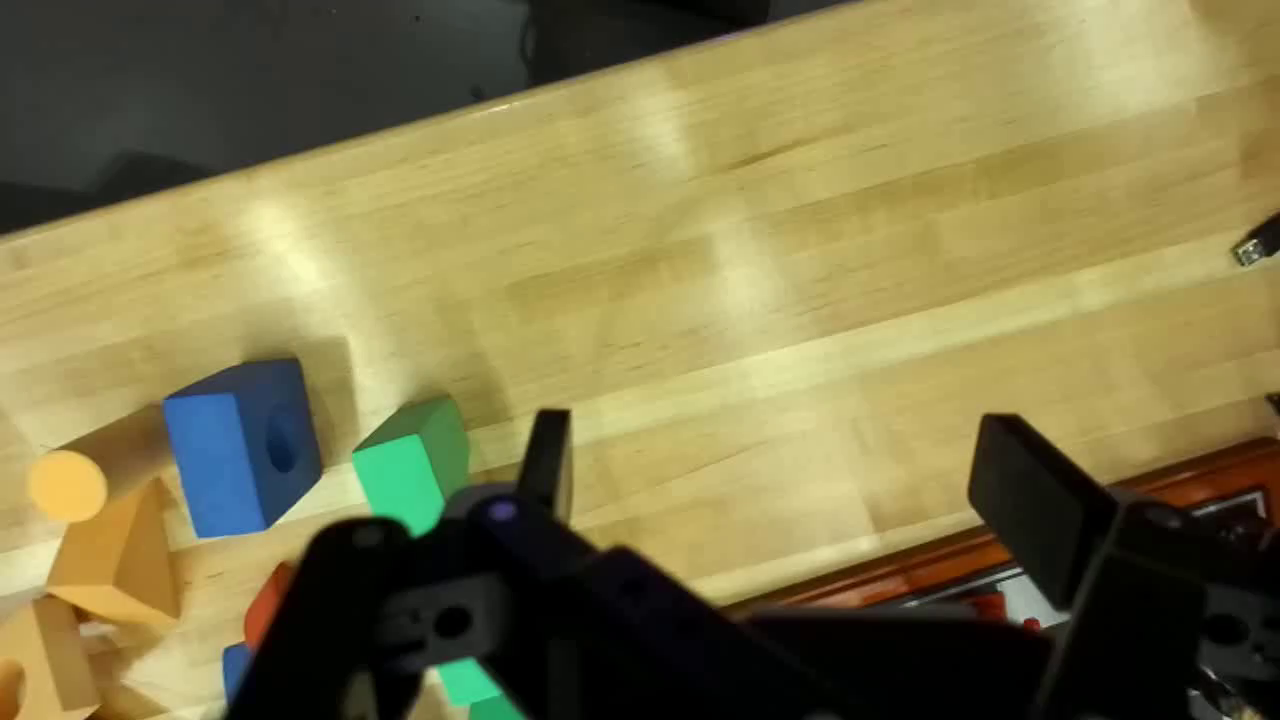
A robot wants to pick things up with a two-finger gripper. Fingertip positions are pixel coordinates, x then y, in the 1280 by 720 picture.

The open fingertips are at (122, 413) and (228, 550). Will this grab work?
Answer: No

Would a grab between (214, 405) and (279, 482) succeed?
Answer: No

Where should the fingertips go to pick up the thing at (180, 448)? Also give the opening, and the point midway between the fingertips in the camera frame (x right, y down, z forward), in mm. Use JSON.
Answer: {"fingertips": [[191, 375], [300, 510]], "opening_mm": 90, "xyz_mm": [-208, 45, 388]}

